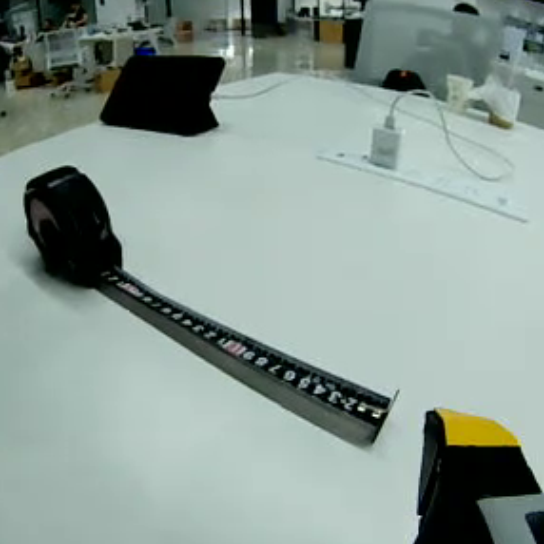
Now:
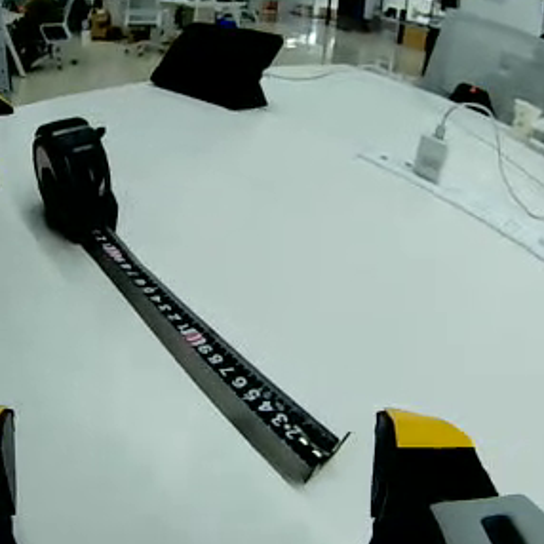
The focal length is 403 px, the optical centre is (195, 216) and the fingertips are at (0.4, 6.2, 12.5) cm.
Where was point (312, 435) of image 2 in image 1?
[366, 401]
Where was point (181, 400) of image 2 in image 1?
[233, 404]
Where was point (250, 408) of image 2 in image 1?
[307, 395]
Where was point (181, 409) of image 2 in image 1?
[233, 412]
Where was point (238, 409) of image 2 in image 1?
[296, 399]
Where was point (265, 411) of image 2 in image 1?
[320, 394]
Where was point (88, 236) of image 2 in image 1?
[99, 279]
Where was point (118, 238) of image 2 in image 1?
[129, 275]
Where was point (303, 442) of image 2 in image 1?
[361, 409]
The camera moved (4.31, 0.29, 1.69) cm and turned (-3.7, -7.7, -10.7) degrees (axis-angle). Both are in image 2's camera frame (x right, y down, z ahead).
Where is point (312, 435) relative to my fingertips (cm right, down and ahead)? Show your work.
Same point in image 1: (366, 401)
Lens distortion: too large to triangulate
Estimated depth ≈ 16.6 cm
Right of the camera ≈ 5.6 cm
Down from the camera ≈ 10.4 cm
Offset = (right, down, depth) - fingertips = (5.6, 10.4, 16.6) - (0.4, 6.2, 12.5) = (5.2, 4.2, 4.1) cm
Between the fingers? no
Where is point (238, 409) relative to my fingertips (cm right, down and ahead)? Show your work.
Same point in image 1: (296, 399)
Lens distortion: significant, but it mostly cancels in the depth
Corrected for the turn = (296, 399) rotated by (3.7, 7.7, 10.7) degrees = (317, 395)
Parallax in x = 317 - 238 = 79 px
Pixels from centre = 317 - 195 = 122 px
Depth = (focal length · move right - pixels from centre · move ahead) / parallax = (403 · 4.31 - 122 · 1.69) / 79 = (1736.93 - 206.18) / 79 = 1530.75 / 79 = 19.4 cm
Right of the camera ≈ 2.3 cm
Down from the camera ≈ 10.2 cm
Offset = (right, down, depth) - fingertips = (2.3, 10.2, 19.4) - (0.4, 6.2, 12.5) = (1.9, 4.0, 6.9) cm
Between the fingers? no
